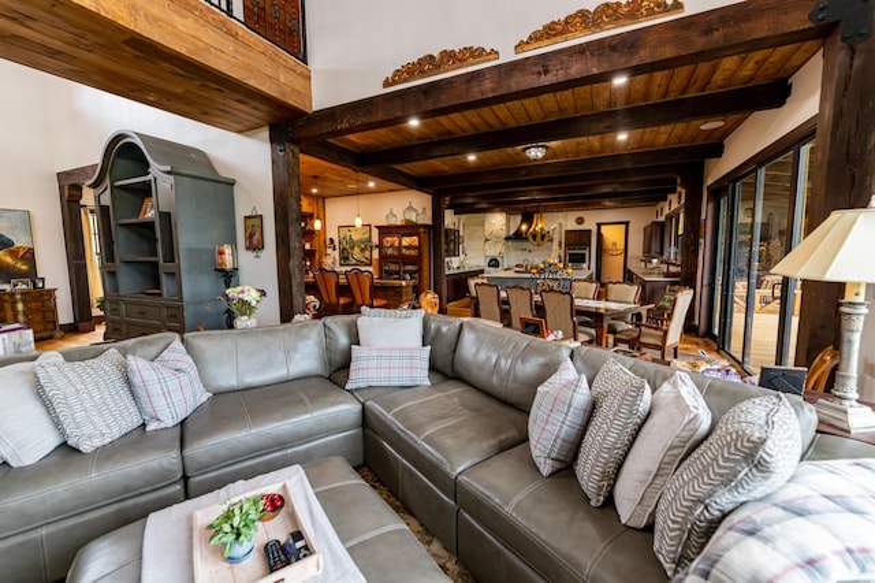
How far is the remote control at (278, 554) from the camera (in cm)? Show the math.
Edge pixels: (271, 540), (278, 570)
Real span parallel to the image plane ≈ 9.0 cm
Span in pixels = √((278 - 271)² + (570 - 540)²) = 31 px
Focal length ≈ 370 px
Depth = focal length × real span / span in pixels = 370 × 9.0 / 31 = 107.4 cm
